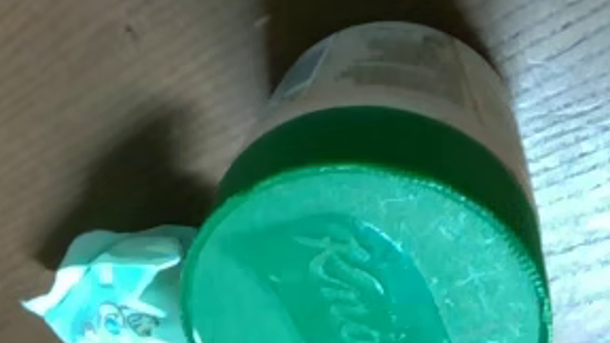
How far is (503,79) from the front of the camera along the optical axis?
180 millimetres

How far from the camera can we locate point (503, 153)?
0.123m

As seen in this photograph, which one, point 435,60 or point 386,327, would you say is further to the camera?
point 435,60

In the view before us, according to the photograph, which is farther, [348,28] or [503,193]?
[348,28]

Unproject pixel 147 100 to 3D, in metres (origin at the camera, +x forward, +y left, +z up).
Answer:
(0.202, 0.046, 0.021)

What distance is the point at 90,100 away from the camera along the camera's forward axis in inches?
8.12

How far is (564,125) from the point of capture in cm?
18.3

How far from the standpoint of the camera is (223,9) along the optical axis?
0.609 feet

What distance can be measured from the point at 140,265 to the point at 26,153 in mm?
68

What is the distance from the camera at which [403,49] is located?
0.152 metres

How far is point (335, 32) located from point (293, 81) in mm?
25

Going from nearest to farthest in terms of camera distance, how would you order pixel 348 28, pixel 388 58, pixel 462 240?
pixel 462 240 → pixel 388 58 → pixel 348 28

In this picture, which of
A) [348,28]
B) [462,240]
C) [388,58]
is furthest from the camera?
[348,28]

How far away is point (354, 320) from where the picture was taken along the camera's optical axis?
0.115 meters

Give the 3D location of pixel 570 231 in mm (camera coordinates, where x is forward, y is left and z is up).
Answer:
(197, -76, -17)

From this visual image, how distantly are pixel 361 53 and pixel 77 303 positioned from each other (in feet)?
0.375

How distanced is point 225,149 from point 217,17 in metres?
0.039

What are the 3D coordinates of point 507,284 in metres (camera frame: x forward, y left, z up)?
(0.108, -0.032, -0.018)

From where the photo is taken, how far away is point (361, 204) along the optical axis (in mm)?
107

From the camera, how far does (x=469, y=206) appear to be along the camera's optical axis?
104mm

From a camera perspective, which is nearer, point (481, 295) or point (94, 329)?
point (481, 295)

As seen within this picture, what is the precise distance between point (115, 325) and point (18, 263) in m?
0.075

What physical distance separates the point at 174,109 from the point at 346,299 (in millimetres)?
107
